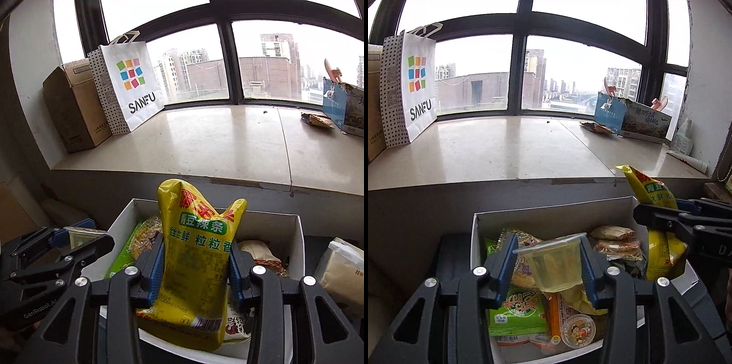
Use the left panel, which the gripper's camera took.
<question>Farther one, the spot at pixel (106, 165) or the tall yellow snack bag located at (197, 252)? Return JSON.</question>
<answer>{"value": "spot at pixel (106, 165)"}</answer>
<question>distance from the tall yellow snack bag located at (197, 252) to the spot at pixel (140, 188), in centimeters? Return JSON.</question>
<answer>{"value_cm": 32.0}</answer>
<question>For this image, determine the depth of the spot at pixel (152, 62). Measure in centimeters. Return JSON.</question>
<answer>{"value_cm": 71.4}</answer>
